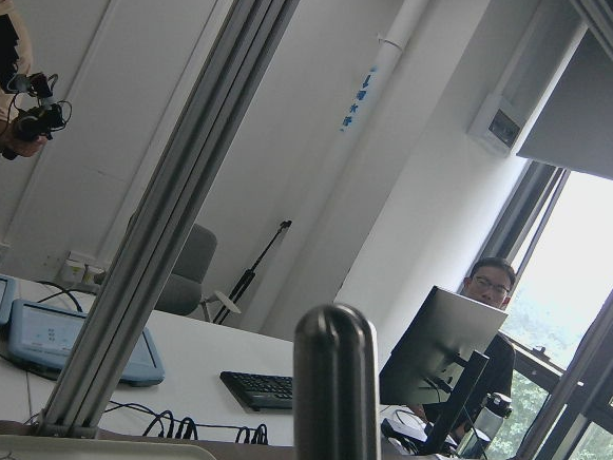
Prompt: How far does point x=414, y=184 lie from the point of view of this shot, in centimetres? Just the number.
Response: 254.6

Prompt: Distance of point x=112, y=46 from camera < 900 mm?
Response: no

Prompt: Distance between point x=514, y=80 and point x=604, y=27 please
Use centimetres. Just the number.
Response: 188.8

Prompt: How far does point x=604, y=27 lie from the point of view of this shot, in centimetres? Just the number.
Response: 90.2

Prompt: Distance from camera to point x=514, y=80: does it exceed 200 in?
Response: no

